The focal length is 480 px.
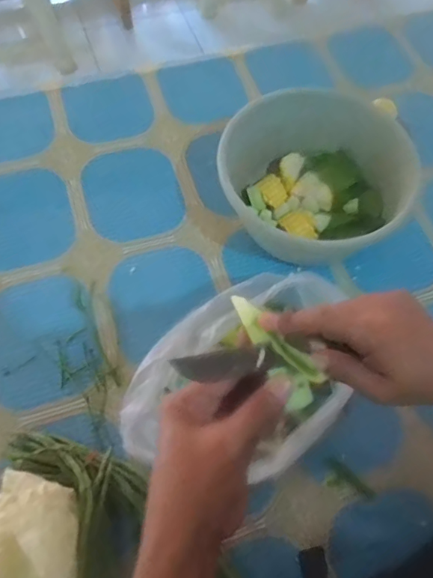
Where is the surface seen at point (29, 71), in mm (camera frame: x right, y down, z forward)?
(-695, -815, 1828)

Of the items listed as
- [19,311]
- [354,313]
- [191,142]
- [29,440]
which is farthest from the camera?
[191,142]

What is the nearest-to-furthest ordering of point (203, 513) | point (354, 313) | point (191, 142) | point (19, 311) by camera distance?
point (203, 513), point (354, 313), point (19, 311), point (191, 142)

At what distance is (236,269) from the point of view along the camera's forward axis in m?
0.638

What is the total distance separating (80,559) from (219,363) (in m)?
0.281

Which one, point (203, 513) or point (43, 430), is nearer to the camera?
point (203, 513)

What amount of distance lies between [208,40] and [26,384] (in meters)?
1.799

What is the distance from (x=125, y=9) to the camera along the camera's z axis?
1.908m

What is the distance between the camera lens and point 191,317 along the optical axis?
1.745ft

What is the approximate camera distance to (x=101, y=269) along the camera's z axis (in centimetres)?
64.1

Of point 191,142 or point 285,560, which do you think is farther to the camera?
point 191,142

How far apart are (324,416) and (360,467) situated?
0.272 ft

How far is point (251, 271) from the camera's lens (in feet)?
2.080

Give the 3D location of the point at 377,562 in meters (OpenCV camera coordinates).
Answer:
(0.165, 0.278, 0.492)

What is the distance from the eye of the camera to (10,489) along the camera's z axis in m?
0.477

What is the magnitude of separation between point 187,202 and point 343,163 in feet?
0.758

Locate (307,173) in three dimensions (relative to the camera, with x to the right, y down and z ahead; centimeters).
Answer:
(12.9, -16.3, 66.0)

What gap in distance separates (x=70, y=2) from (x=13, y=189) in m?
1.760

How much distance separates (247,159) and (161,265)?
0.635 feet

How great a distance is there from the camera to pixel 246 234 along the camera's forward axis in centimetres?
63.9

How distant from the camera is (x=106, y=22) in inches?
85.32

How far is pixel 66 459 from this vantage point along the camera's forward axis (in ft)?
1.667

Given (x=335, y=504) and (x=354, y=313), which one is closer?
(x=354, y=313)
